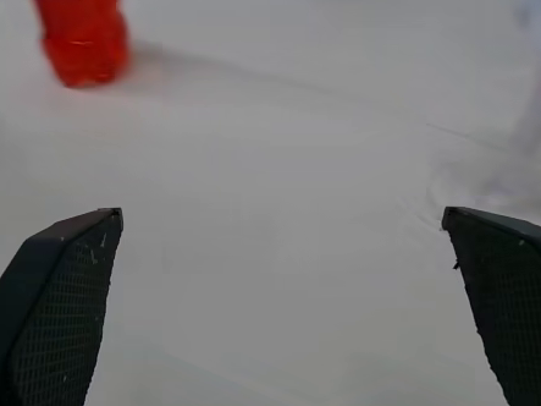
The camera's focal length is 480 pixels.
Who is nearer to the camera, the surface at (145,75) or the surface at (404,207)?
the surface at (404,207)

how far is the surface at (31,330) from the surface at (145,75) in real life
32.1 centimeters

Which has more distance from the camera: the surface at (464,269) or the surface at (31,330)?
the surface at (464,269)

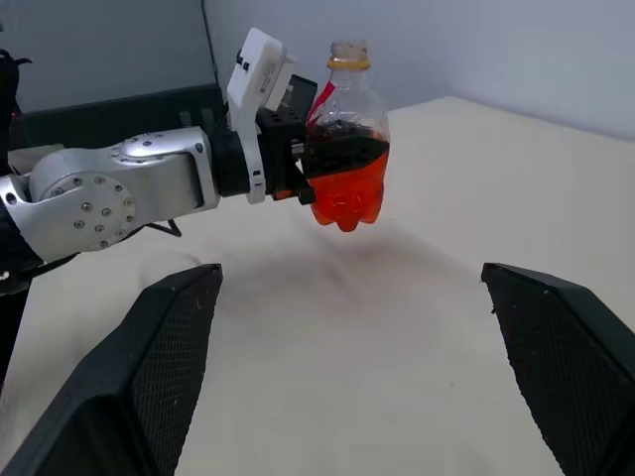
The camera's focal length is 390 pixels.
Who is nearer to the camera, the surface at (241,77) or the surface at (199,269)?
the surface at (199,269)

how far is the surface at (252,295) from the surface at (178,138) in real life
14.6 centimeters

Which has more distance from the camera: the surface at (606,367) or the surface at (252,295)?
the surface at (252,295)

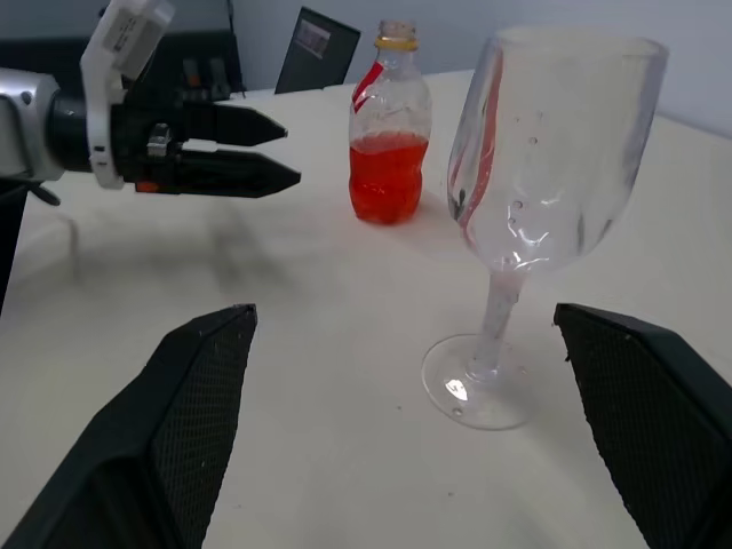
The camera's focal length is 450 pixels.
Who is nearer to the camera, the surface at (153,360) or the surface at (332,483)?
the surface at (153,360)

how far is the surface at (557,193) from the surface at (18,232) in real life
41.1 centimeters

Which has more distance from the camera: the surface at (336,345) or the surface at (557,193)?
the surface at (336,345)

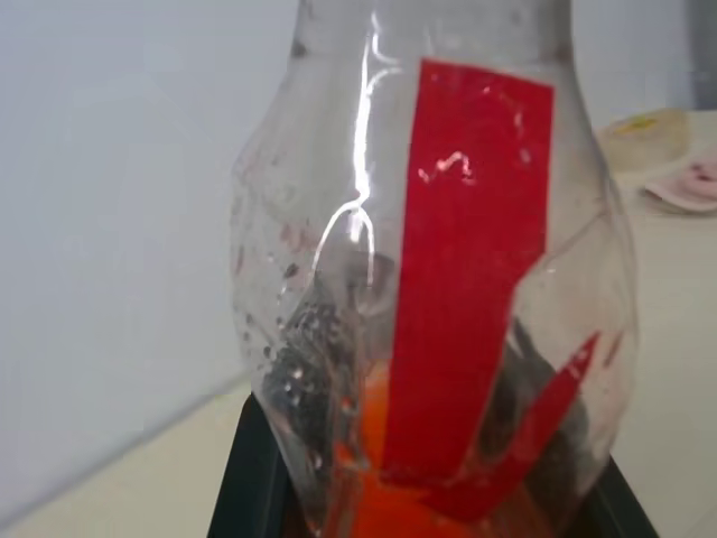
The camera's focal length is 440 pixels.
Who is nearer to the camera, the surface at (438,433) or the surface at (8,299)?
the surface at (438,433)

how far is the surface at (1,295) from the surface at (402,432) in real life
47.4 centimeters

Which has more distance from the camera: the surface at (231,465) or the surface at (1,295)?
the surface at (1,295)

